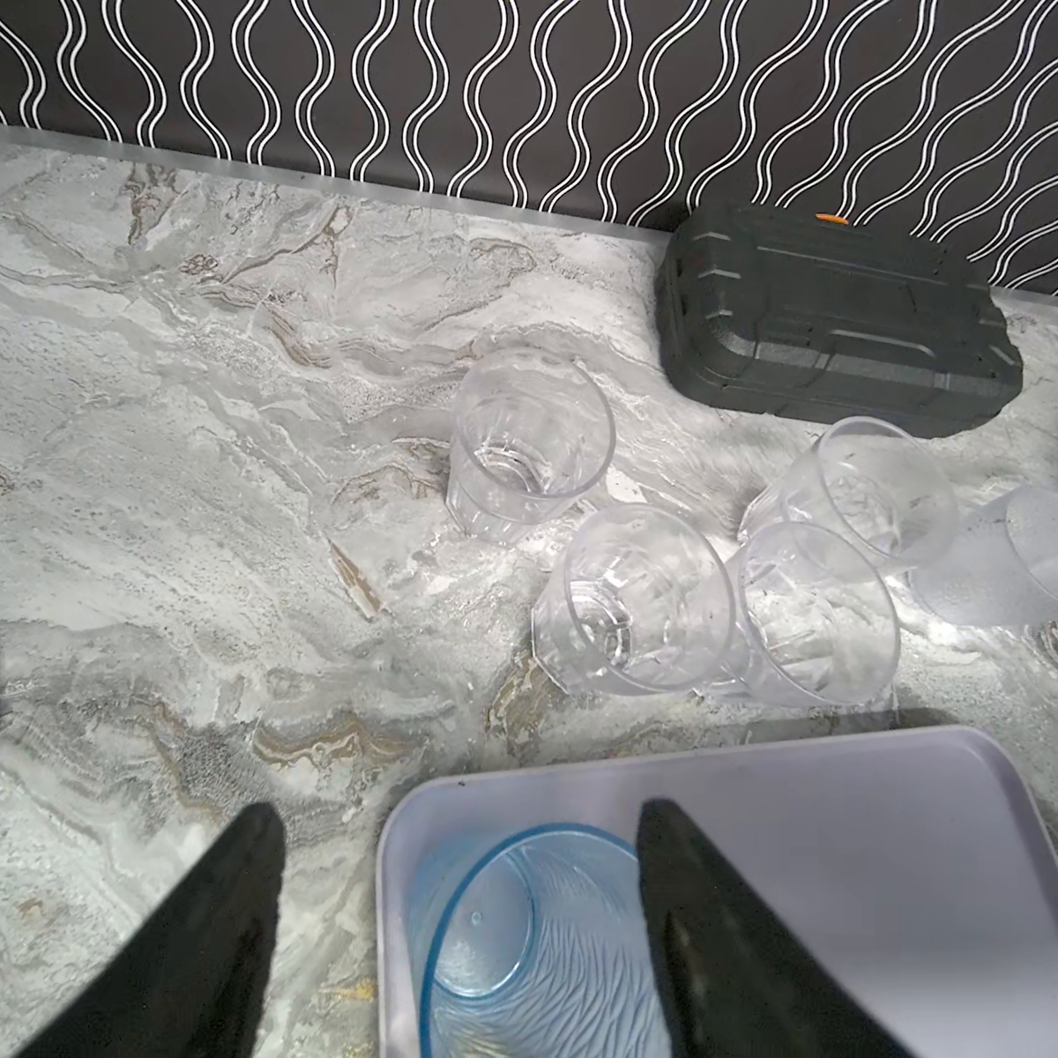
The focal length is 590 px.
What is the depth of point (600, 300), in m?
0.463
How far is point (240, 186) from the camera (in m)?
0.440
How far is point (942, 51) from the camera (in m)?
0.423
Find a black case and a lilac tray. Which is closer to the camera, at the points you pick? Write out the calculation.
Black case: at (816, 321), depth ≈ 39.9 cm
Lilac tray: at (887, 839), depth ≈ 33.2 cm
Comparison: 33.2 < 39.9
Closer: lilac tray
